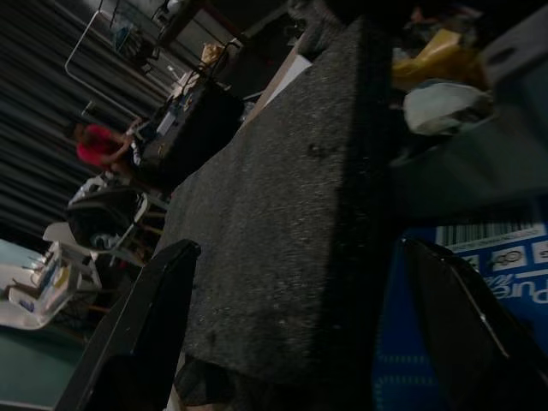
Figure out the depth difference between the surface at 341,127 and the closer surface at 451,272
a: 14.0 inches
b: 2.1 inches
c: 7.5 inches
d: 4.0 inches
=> b
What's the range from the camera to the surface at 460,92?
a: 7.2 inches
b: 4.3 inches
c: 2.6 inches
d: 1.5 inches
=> b
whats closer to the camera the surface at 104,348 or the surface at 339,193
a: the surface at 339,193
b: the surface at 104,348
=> b
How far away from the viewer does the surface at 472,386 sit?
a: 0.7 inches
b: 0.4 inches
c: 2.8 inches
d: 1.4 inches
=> c
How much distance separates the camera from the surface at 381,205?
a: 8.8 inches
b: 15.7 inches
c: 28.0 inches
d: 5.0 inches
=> d
